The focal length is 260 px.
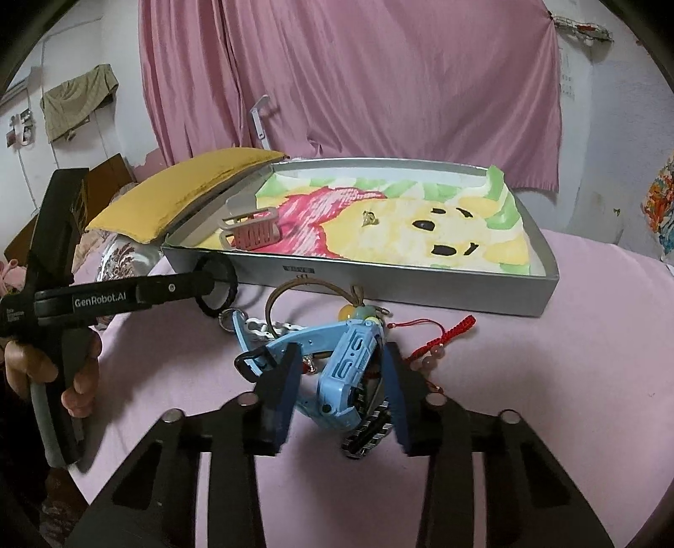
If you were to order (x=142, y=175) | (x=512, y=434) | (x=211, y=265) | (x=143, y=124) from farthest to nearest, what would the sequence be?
(x=142, y=175), (x=143, y=124), (x=211, y=265), (x=512, y=434)

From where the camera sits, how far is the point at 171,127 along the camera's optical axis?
128.2cm

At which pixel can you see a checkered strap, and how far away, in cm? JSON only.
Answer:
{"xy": [366, 434], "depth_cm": 11.2}

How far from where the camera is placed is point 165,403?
0.135 meters

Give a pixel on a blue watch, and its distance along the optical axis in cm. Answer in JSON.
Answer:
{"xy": [349, 362], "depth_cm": 10.7}

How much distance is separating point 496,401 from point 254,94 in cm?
156.6

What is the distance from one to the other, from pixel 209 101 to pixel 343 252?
5.162 feet

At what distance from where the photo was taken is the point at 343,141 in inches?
46.95

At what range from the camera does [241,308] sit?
19.4 cm

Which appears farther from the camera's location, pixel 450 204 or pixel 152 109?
pixel 152 109

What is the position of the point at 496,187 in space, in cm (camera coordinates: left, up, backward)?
(-19.9, 12.2, -26.7)

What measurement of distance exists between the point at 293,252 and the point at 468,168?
0.271 meters

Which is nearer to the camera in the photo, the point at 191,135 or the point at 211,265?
the point at 211,265

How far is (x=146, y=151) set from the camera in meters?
1.533

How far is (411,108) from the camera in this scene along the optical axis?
946mm

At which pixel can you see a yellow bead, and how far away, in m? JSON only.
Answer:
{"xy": [349, 312], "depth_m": 0.159}

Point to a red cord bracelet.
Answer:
(438, 337)

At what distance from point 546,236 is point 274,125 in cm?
139.5

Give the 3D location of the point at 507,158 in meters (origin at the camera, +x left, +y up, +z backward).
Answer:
(-0.799, 0.595, -0.930)

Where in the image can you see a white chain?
(259, 333)

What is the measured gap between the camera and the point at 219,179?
1.919ft

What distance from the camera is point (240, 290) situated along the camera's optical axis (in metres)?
0.209

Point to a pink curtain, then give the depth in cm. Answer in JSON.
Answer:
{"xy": [358, 84], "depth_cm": 93.7}
